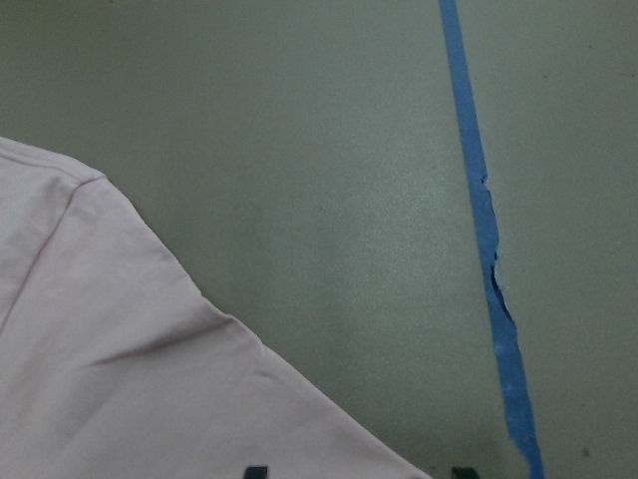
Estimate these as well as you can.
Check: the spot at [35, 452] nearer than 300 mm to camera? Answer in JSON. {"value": true}
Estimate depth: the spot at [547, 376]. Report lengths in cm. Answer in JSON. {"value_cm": 17.9}
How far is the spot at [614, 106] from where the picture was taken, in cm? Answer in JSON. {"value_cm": 24.1}
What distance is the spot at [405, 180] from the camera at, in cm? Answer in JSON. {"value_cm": 22.5}
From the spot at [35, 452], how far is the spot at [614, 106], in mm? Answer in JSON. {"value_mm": 309}
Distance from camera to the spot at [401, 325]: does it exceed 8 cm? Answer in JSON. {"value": true}
